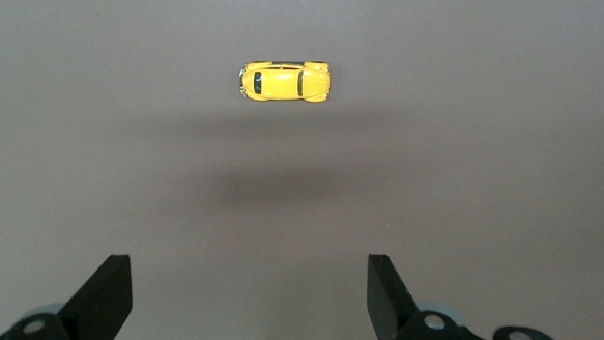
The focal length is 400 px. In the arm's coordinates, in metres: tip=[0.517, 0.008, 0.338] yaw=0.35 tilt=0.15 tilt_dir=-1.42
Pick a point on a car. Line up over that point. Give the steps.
Car: at (266, 81)
Where the gripper would land: (274, 100)
Offset right in the picture ≈ -0.008 m
Offset up in the picture ≈ 0.025 m
Picture right, in the arm's axes = (cos(yaw), sin(yaw)) = (cos(0.35), sin(0.35)) = (0.939, 0.343)
Picture up, in the arm's axes = (-sin(yaw), cos(yaw)) = (-0.343, 0.939)
Move = offset right × picture right + offset up × picture up = -0.008 × (0.939, 0.343) + 0.025 × (-0.343, 0.939) = (-0.016, 0.021) m
Goal = tip + move = (0.517, 0.008) + (-0.016, 0.021) = (0.501, 0.029) m
Length of the move = √((-0.016)² + 0.021²) = 0.026 m
Lined up already (within 0.02 m)? 0.026 ≥ 0.02, so no
